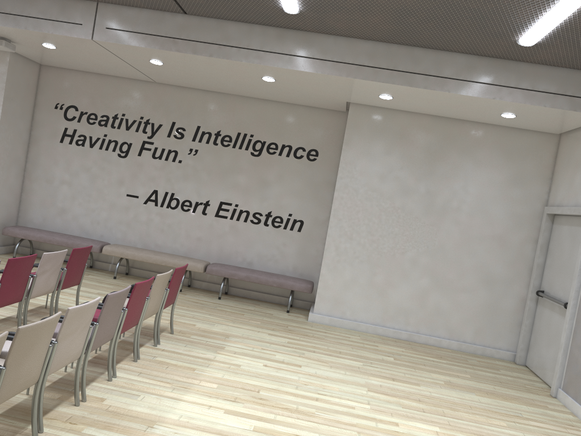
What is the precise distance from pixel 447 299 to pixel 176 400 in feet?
16.0

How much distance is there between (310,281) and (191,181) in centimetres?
277

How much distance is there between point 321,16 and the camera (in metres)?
5.80

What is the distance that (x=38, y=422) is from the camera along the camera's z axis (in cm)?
347

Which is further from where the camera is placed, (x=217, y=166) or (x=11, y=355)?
(x=217, y=166)

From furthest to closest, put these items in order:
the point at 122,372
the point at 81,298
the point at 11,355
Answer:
the point at 81,298 > the point at 122,372 > the point at 11,355

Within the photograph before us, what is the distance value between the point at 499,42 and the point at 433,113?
2.01 meters

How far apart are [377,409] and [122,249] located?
5.44 meters

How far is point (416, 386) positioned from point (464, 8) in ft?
13.4

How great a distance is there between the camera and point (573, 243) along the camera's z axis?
669cm

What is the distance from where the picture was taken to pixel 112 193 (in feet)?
30.2

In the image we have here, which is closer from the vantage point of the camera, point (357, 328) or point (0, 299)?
point (0, 299)

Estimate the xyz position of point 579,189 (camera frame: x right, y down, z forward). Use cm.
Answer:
(383, -39, 668)

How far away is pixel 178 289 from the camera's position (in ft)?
20.0

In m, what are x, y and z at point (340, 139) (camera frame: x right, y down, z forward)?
(0.86, -1.37, 8.75)

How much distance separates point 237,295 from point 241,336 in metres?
2.44

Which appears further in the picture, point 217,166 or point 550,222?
point 217,166

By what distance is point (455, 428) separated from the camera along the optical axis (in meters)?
4.78

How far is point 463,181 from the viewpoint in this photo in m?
7.73

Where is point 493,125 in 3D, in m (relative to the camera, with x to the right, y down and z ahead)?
(3.09, -1.42, 7.67)

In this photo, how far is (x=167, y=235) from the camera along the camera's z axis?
29.9 feet

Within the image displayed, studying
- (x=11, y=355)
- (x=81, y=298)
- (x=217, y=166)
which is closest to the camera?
(x=11, y=355)

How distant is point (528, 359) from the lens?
7.45m
